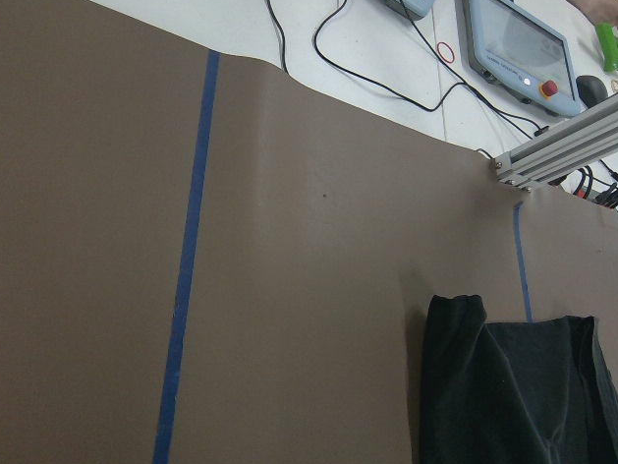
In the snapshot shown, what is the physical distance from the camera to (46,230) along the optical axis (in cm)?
30.1

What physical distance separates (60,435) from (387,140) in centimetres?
39.1

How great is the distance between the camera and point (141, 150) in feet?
1.153

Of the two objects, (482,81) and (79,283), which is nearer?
(79,283)

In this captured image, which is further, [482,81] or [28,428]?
[482,81]

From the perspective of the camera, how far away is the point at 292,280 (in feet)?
1.257

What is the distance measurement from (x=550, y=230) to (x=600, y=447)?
0.859ft

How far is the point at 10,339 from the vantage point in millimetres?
273

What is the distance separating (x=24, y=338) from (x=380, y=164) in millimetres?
347

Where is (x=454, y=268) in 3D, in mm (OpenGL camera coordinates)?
(155, -39, -488)

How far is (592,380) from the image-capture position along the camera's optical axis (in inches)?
21.21

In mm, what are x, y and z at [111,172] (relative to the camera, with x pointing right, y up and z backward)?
(-145, 44, -335)

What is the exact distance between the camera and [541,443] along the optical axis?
0.421m

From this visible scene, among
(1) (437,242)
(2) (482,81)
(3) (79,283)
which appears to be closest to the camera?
(3) (79,283)

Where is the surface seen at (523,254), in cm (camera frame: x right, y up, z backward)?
(26.0, -2.7, -55.5)

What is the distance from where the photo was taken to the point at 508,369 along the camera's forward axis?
16.64 inches

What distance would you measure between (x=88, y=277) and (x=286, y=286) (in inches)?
5.84

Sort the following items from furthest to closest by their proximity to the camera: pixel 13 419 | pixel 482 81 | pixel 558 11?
pixel 558 11, pixel 482 81, pixel 13 419

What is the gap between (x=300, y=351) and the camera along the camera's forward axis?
367 mm

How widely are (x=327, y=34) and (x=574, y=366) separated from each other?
0.540 metres

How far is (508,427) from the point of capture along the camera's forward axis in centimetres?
41.7

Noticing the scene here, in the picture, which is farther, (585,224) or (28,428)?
(585,224)
